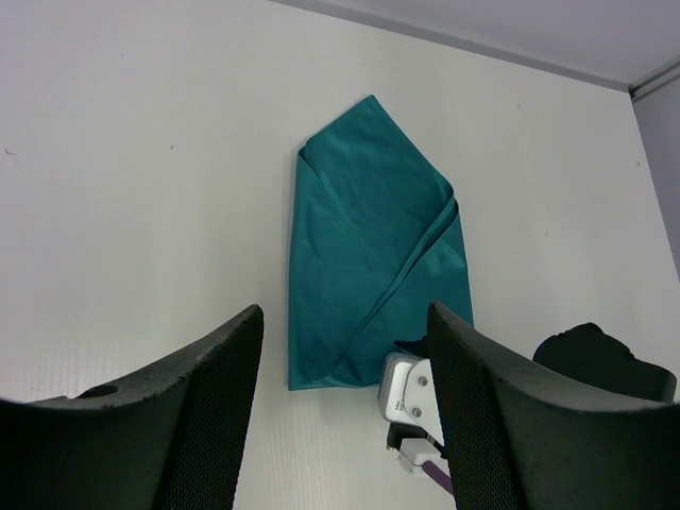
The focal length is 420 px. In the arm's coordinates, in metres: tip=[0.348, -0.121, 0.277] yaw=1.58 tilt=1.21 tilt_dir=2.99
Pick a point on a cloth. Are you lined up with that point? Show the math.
Cloth: pixel (378, 249)
Where the gripper would land if it went straight down: (235, 356)
Error right in the picture ≈ 0.148 m
Error up in the picture ≈ 0.121 m
Picture right, in the arm's axes = (cos(yaw), sin(yaw)) = (cos(1.58), sin(1.58)) = (-0.009, 1.000)
Picture up, in the arm's axes = (-sin(yaw), cos(yaw)) = (-1.000, -0.009)
Move = error right × picture right + error up × picture up = 0.148 × (-0.009, 1.000) + 0.121 × (-1.000, -0.009) = (-0.122, 0.147) m
New position = tip + move = (0.348, -0.121) + (-0.122, 0.147) = (0.226, 0.026) m
Length of the move = √((-0.122)² + 0.147²) = 0.191 m
Lined up (within 0.02 m)? 0.191 ≥ 0.02, so no
